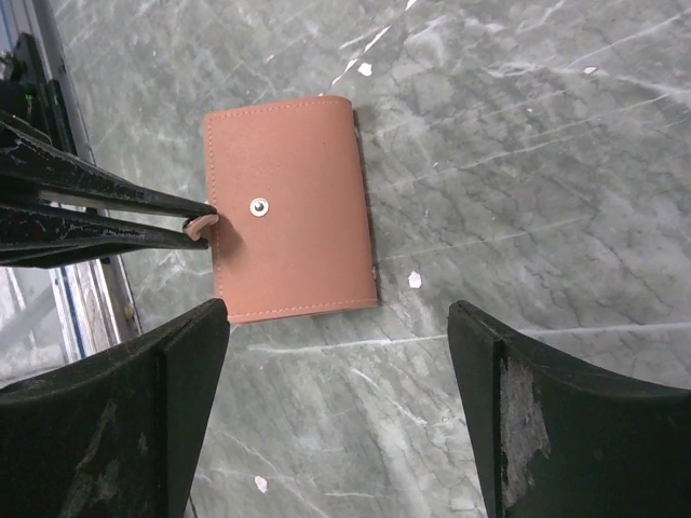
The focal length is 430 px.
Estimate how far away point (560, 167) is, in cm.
16.6
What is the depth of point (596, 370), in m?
0.078
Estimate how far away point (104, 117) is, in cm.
37.6
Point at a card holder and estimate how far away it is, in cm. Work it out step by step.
Location: (292, 243)
Edges: (273, 103), (299, 315)
Apparent size = √((299 - 273)² + (315 - 103)²) = 214 px
True size ≈ 10.3 cm
Depth = focal length × true size / apparent size = 430 × 10.3 / 214 = 20.7 cm
